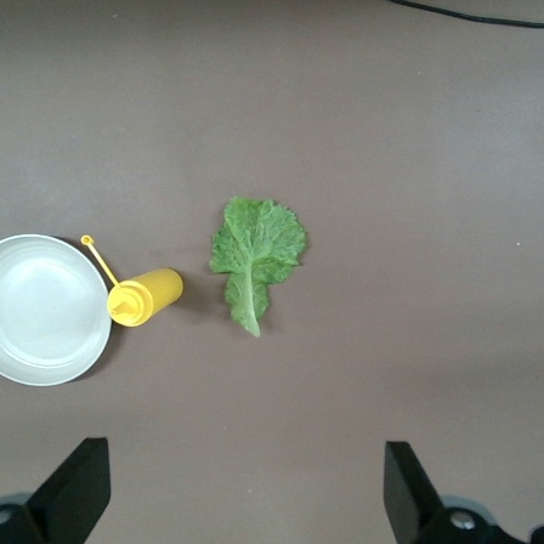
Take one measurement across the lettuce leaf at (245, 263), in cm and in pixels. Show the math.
Real span: about 14.1 cm
Edge pixels: (225, 300), (279, 204)
Span in the image = sqrt((279 - 225)^2 + (300 - 204)^2) = 110 px
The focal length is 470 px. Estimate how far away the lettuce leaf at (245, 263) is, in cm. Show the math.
Depth = focal length * real span / span in the image = 470 * 14.1 / 110 = 60.2 cm
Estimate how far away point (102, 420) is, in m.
0.642
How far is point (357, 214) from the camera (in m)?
0.600
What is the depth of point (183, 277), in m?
0.616
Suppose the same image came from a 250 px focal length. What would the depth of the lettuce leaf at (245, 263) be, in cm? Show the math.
Depth = focal length * real span / span in the image = 250 * 14.1 / 110 = 32.0 cm
